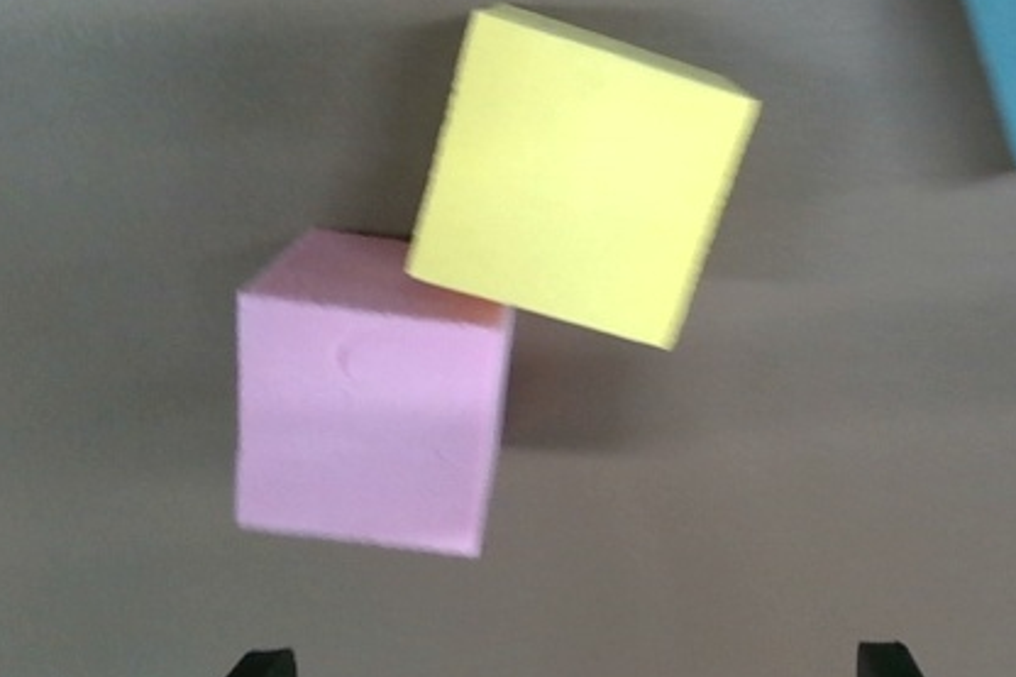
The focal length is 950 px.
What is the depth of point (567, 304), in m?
0.215
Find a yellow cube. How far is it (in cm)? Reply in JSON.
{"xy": [589, 152], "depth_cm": 20.3}
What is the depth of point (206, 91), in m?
0.255
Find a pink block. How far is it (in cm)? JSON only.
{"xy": [372, 367], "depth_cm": 22.1}
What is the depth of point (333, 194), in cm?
26.5
